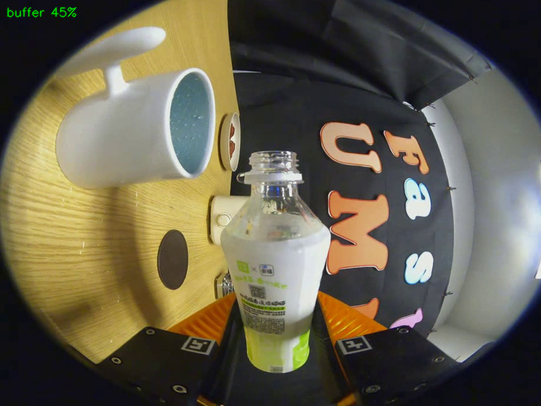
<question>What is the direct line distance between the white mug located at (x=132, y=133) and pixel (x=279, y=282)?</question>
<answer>97 millimeters</answer>
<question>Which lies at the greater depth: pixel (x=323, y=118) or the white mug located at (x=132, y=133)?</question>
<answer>Pixel (x=323, y=118)</answer>
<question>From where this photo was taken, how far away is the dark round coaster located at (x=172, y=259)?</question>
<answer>211 millimeters</answer>
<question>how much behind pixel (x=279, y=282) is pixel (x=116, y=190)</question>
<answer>31 millimeters</answer>
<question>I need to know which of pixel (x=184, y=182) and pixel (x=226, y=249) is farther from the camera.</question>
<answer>Pixel (x=184, y=182)</answer>
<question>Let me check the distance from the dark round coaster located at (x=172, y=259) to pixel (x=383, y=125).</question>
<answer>1186 millimeters</answer>
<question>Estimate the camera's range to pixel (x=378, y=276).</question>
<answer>669 millimeters</answer>
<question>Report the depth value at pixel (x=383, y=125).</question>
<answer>894 millimeters</answer>
